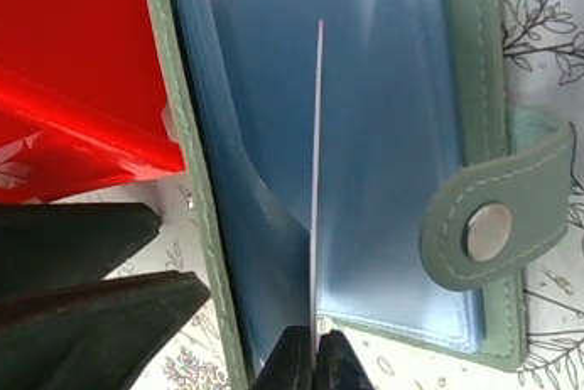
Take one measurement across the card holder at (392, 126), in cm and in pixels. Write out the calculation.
Physical size ~ 6.3 cm
Edge pixels: (188, 166), (506, 104)
Size in pixels = sqrt((506 - 188)**2 + (166 - 104)**2) = 324 px
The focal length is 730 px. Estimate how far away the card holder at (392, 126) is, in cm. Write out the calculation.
Depth = focal length * physical size / size in pixels = 730 * 6.3 / 324 = 14.2 cm
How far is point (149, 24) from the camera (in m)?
0.172
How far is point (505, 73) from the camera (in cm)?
14.3
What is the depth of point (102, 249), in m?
0.240
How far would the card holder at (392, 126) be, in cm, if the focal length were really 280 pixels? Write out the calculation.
Depth = focal length * physical size / size in pixels = 280 * 6.3 / 324 = 5.4 cm
